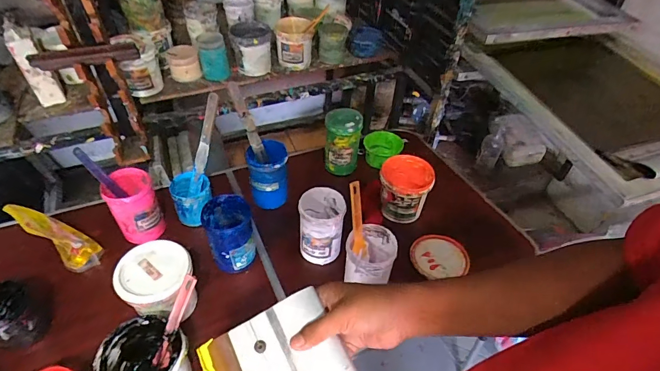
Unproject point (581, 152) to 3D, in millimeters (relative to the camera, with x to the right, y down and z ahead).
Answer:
(494, -65, 757)

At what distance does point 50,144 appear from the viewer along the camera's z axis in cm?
98.6

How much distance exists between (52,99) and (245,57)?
53.3cm

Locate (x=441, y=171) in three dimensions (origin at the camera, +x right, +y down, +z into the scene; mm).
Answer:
(307, -39, 1066)

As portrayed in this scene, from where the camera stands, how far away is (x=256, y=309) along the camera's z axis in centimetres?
80.6

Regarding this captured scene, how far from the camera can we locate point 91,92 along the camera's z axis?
2.934 ft

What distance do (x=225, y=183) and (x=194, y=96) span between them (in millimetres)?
307

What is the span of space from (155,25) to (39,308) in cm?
79.3

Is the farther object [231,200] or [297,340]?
[231,200]

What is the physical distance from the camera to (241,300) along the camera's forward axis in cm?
80.7

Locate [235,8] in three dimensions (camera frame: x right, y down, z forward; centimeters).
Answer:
(-29.4, -55.1, 120.4)

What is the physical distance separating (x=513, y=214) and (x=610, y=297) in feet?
5.22

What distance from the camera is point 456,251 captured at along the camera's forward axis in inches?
34.24

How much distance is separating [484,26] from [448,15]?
153 millimetres

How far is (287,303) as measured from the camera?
1.302 ft

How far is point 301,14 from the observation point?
52.70 inches

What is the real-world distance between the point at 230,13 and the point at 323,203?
74.7 centimetres

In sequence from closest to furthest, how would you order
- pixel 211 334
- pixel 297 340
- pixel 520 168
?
pixel 297 340
pixel 211 334
pixel 520 168

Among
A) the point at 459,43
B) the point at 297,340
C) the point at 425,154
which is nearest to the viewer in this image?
the point at 297,340

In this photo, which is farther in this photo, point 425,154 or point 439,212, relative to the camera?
point 425,154

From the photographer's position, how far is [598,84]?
999 mm

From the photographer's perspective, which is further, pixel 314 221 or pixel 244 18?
pixel 244 18

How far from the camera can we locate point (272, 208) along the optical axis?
964 mm
